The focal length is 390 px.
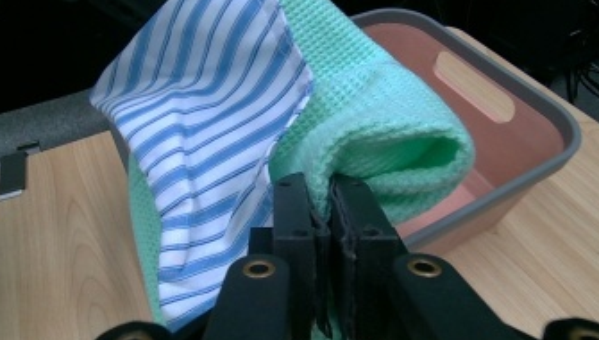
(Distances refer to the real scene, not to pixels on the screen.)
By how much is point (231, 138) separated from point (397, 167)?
50 mm

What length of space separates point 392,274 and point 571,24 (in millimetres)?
1521

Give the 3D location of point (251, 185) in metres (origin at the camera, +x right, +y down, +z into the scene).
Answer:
(-0.014, 0.004, 0.109)

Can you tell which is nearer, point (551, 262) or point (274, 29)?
point (274, 29)

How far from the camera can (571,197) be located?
1.076ft

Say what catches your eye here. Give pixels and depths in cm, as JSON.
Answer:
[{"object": "striped cloth", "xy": [210, 117], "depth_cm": 12.6}, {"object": "green cloth", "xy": [379, 133], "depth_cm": 9.7}, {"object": "bin", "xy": [530, 144], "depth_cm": 28.5}]

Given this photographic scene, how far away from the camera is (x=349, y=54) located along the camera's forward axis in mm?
127

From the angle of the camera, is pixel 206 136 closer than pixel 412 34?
Yes

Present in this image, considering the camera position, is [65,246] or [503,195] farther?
[65,246]

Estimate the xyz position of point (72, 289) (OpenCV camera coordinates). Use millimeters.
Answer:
(-160, 84, 263)

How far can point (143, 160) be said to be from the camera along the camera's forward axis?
0.397ft

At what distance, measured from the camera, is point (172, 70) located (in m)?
0.143

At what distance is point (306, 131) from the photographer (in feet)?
0.364

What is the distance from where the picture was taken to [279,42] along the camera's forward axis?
112 millimetres

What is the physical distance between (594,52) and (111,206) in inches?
70.85

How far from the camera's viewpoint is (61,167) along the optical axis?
0.333 m

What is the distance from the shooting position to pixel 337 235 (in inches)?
3.37

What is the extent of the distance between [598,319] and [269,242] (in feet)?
0.936
